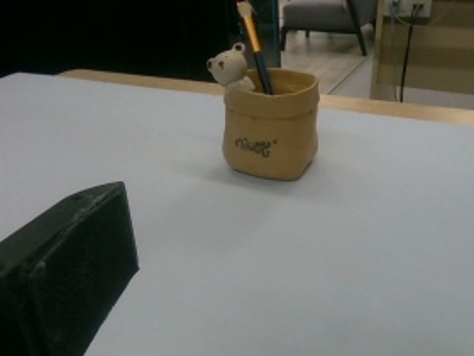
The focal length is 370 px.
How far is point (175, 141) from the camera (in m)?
0.39
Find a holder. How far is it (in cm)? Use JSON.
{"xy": [270, 124], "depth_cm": 28.9}
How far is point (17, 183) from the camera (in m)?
0.34
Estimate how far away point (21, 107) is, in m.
0.49
